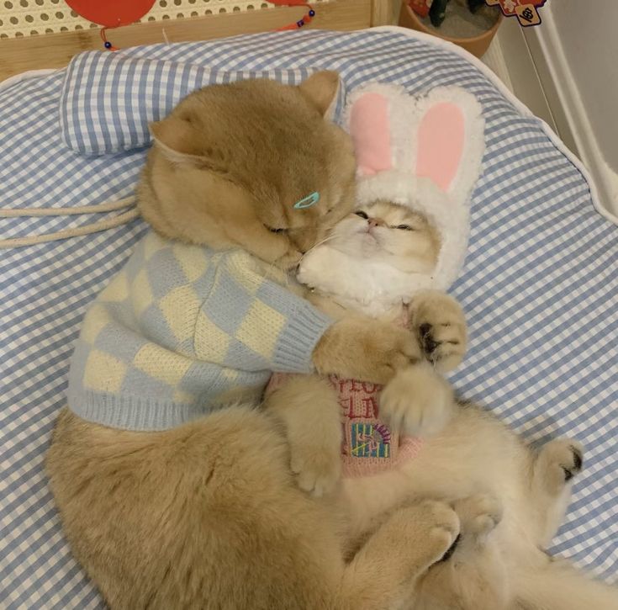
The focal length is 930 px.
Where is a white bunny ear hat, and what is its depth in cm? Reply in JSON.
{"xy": [408, 177], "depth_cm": 83.7}
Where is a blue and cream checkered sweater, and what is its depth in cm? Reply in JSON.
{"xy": [187, 336], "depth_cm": 79.1}
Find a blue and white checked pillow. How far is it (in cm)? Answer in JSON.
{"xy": [138, 97], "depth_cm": 95.5}
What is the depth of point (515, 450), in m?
0.879
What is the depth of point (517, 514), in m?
0.857
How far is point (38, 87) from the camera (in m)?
1.050
